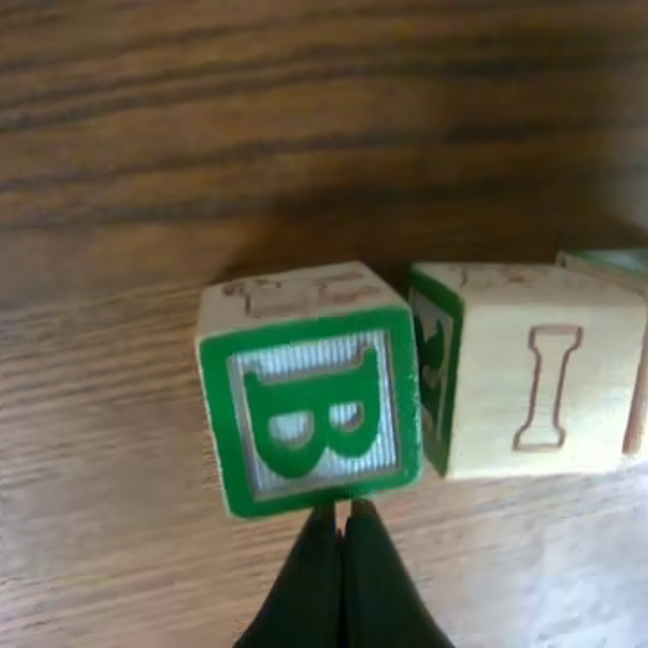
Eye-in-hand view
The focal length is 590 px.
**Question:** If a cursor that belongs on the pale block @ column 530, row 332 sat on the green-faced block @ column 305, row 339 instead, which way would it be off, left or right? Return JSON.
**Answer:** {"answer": "left"}

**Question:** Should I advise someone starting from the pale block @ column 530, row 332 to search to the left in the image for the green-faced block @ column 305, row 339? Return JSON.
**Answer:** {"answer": "yes"}

